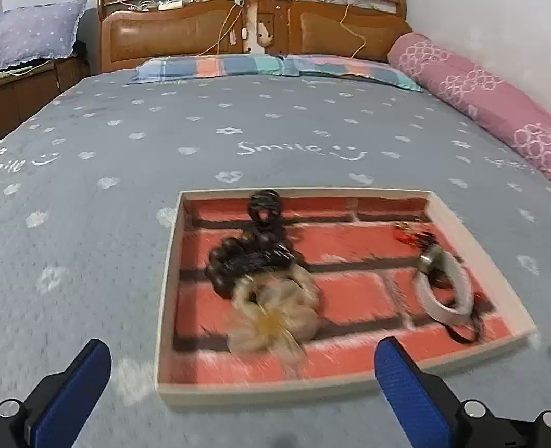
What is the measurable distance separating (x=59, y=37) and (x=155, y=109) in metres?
1.055

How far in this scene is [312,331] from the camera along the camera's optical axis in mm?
241

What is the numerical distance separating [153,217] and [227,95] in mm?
681

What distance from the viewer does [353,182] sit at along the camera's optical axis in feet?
1.587

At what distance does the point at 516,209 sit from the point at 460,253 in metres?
0.265

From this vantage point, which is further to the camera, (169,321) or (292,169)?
(292,169)

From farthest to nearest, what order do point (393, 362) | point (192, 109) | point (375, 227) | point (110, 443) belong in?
point (192, 109)
point (375, 227)
point (110, 443)
point (393, 362)

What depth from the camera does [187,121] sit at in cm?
70.4

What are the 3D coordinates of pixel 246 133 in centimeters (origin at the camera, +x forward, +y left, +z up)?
(64.0, 5.6, 18.6)

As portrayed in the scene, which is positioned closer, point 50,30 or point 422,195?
point 422,195

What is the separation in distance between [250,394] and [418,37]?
6.055ft

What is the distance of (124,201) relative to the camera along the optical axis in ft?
1.327

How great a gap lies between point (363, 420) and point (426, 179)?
1.461ft

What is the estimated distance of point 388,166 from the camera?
0.553m

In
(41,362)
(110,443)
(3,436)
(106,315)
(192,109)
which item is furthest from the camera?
(192,109)

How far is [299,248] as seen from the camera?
1.115ft

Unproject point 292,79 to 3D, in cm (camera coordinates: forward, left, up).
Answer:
(120.4, -7.8, 57.8)

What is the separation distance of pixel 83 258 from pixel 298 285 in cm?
23.3

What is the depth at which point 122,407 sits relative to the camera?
18.3 cm

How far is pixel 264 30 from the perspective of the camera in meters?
1.509

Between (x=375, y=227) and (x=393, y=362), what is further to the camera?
(x=375, y=227)

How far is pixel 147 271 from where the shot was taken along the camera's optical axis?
300 millimetres

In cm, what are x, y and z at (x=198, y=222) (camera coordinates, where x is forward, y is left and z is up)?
(36.6, 8.9, 0.2)
